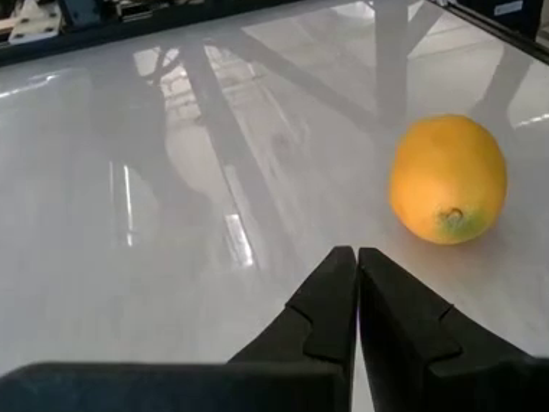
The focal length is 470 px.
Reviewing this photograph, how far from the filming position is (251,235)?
25.7 centimetres

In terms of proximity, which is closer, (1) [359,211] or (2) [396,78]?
(1) [359,211]

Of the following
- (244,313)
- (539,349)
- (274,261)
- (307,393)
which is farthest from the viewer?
(274,261)

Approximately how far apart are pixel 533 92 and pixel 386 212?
16.9 centimetres

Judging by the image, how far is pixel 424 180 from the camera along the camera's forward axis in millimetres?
208

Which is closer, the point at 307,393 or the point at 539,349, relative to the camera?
the point at 307,393

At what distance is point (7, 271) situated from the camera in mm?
265

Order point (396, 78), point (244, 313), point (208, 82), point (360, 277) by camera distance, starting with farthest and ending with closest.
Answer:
point (208, 82) → point (396, 78) → point (244, 313) → point (360, 277)

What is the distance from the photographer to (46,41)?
1.616ft

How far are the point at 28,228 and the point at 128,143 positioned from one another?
91 mm

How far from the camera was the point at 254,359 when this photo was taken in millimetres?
59

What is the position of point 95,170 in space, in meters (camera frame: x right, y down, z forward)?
(-0.120, -0.024, 0.328)

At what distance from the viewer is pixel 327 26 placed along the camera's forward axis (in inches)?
18.29

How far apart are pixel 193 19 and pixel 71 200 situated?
294 mm

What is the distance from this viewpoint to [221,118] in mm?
356

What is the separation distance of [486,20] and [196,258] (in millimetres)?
365

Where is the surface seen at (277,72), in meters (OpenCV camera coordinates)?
(0.003, -0.115, 0.400)

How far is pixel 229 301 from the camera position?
0.742 ft

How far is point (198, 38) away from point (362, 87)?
0.207m

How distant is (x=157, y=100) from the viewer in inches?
15.48

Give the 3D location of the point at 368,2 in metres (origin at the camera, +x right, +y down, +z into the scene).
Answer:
(0.104, -0.227, 0.504)

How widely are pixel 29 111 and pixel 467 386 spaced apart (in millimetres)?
438

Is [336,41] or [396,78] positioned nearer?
[396,78]
